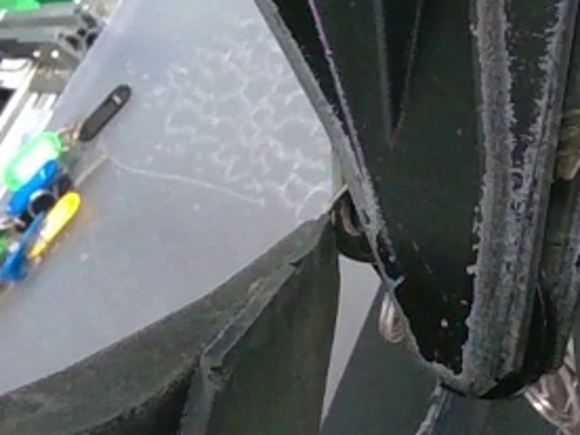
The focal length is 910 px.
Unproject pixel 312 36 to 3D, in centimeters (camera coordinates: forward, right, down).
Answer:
(14.0, 0.4, -2.8)

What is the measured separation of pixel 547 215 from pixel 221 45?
50.9 cm

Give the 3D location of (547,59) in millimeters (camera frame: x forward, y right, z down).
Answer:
(107, 31, -19)

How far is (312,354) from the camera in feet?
0.432

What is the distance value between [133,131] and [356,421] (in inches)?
12.10

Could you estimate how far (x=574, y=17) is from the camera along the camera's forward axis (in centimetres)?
10.9

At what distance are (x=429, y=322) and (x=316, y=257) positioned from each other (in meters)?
0.020

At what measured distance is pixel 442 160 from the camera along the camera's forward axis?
0.387 feet

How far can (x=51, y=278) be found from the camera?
1.967 feet

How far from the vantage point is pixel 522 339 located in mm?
115

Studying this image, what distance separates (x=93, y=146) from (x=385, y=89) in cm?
54.2

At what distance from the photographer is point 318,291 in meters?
0.135

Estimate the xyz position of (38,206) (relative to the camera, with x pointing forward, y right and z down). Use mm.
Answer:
(645, -158, -9)

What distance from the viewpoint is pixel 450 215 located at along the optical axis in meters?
0.117

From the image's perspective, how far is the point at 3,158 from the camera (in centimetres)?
73.8

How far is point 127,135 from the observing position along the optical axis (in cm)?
62.6

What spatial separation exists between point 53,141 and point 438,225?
588 millimetres

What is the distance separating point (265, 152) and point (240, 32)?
119mm
